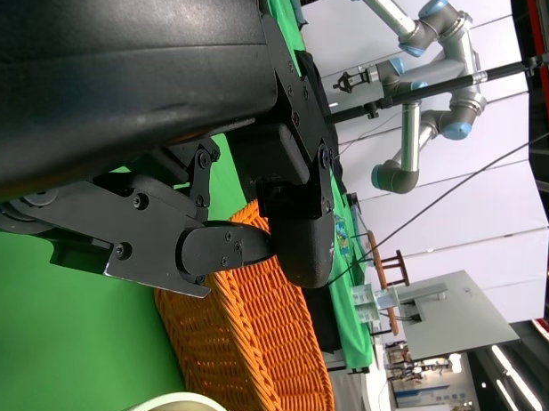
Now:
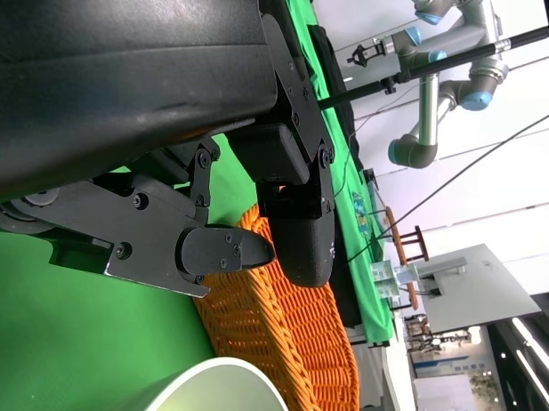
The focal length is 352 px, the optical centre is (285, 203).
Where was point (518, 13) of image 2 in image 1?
[495, 51]
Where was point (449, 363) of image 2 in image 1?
[430, 392]
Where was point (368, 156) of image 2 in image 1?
[351, 180]
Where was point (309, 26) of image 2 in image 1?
[296, 51]
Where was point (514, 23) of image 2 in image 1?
[491, 59]
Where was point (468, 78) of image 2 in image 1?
[448, 109]
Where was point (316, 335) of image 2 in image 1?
[291, 358]
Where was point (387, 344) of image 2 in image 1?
[367, 371]
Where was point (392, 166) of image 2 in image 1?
[375, 191]
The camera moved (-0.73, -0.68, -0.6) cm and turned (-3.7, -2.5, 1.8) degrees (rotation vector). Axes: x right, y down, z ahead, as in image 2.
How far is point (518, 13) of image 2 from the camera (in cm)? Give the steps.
Same point in image 1: (495, 51)
Lens distortion: small
With the camera's turn undone = (495, 51) rotated by (3.7, 2.5, -1.8) degrees = (518, 11)
Disparity in y = 11 - 13 = -2 px, too small to triangulate
Estimated depth ≈ 147.2 cm
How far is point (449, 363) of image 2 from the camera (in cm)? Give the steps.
Same point in image 1: (430, 392)
Lens distortion: small
With the camera's turn undone = (430, 392) rotated by (3.7, 2.5, -1.8) degrees = (449, 362)
Disparity in y = 362 - 363 = -1 px, too small to triangulate
Estimated depth ≈ 467.0 cm
